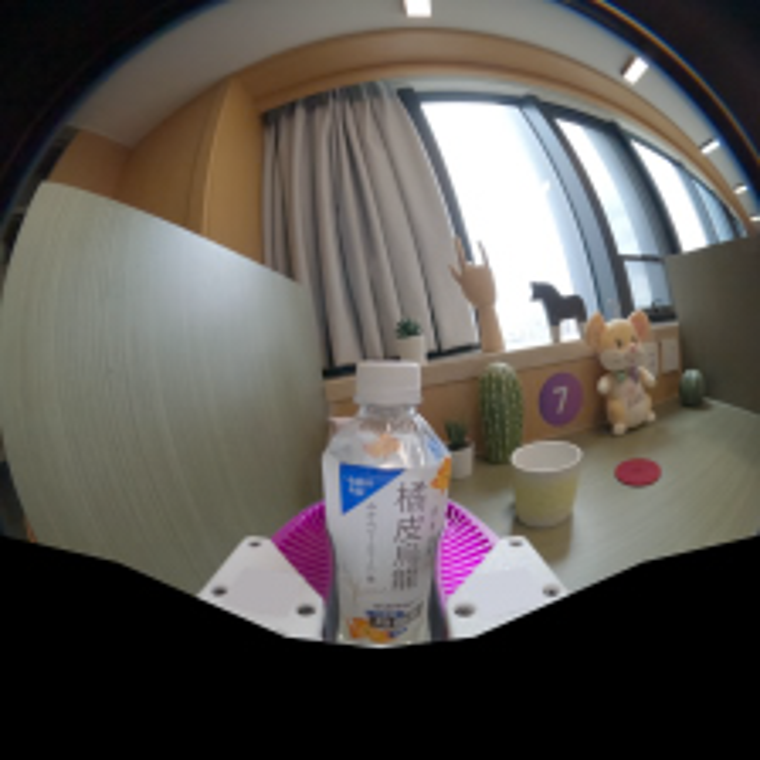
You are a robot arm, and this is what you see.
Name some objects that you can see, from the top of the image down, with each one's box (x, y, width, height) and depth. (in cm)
gray curtain: [265, 85, 213, 281], 84.3 cm
wooden hand model: [451, 238, 55, 115], 64.2 cm
black horse figurine: [533, 282, 54, 61], 60.4 cm
plush mouse toy: [584, 312, 71, 122], 45.4 cm
small potted succulent: [397, 316, 31, 47], 59.4 cm
green cactus: [478, 363, 44, 102], 48.8 cm
small potted succulent: [444, 421, 31, 57], 48.7 cm
yellow paper cup: [512, 441, 72, 85], 27.9 cm

